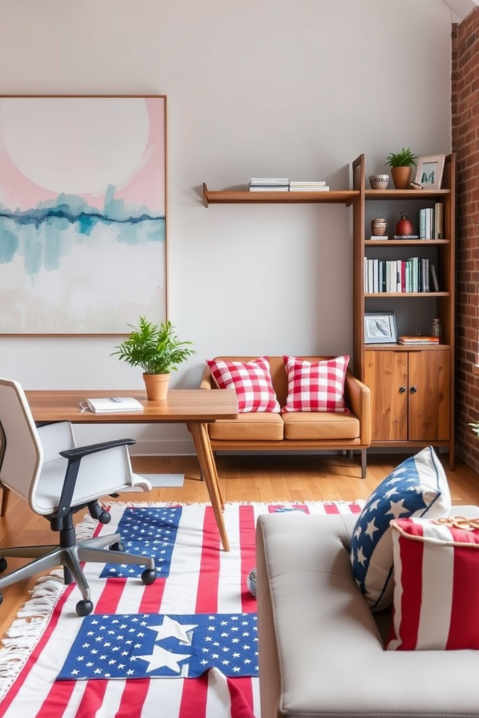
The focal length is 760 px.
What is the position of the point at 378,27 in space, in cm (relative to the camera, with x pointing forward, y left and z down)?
(525, -97, -230)

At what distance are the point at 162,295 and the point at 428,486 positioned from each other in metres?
3.68

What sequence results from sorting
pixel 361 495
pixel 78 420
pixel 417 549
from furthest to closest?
pixel 361 495, pixel 78 420, pixel 417 549

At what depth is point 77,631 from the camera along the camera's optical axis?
9.18 feet

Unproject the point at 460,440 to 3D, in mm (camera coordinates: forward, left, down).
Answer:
(5289, -1530, 563)

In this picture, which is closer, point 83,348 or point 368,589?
point 368,589

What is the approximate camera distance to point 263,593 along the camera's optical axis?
188cm

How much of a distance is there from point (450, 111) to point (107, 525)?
3649 millimetres

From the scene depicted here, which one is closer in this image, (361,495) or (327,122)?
(361,495)

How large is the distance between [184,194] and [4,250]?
1299mm

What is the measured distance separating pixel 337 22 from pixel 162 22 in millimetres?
1214

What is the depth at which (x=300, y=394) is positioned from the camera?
5035mm

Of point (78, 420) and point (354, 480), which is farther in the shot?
point (354, 480)

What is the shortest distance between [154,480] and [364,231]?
2138mm

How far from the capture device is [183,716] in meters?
2.26

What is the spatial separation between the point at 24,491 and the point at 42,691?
2.72 feet

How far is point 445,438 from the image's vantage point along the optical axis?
5128 millimetres

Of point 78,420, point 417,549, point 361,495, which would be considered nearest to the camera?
point 417,549

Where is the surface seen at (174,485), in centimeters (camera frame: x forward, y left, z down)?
(469, 40, 78)

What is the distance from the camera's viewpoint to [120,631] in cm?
279

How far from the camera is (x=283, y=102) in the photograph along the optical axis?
527 cm

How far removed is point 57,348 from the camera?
5.33 metres

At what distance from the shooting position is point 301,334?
543cm
